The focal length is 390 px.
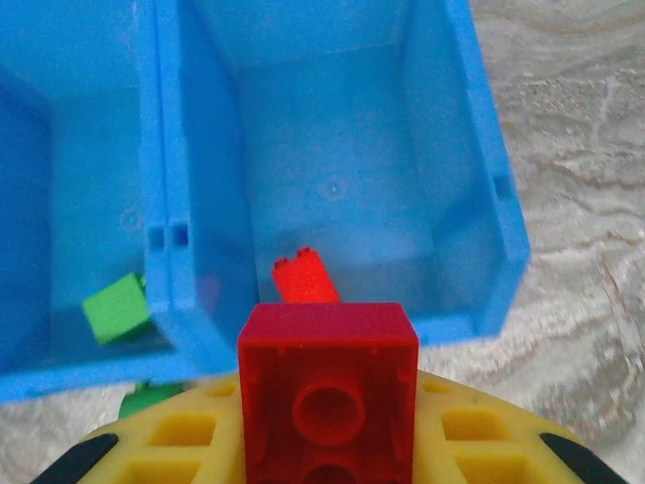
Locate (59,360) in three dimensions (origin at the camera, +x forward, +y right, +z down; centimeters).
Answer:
(25.4, -17.2, 7.7)

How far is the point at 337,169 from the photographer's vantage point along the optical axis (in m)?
0.287

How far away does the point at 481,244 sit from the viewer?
18.5 cm

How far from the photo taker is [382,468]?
0.232 feet

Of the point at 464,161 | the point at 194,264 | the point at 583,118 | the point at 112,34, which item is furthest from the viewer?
the point at 583,118

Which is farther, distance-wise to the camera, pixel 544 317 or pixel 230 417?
pixel 544 317

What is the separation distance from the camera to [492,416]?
71 millimetres

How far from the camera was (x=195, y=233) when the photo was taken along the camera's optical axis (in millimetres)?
175

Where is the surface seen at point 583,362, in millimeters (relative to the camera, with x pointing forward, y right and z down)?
(255, 170, 79)

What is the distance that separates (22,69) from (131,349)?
0.213 meters

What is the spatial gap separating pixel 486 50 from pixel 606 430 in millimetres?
277

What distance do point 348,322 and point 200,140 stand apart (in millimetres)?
161

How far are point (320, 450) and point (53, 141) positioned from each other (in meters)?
0.339

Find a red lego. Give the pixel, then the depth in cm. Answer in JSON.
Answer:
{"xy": [328, 393], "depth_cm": 7.0}

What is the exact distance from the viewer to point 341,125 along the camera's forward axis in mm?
293

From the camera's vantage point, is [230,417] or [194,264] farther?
[194,264]

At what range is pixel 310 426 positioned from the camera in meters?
0.069

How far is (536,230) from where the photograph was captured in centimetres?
27.3
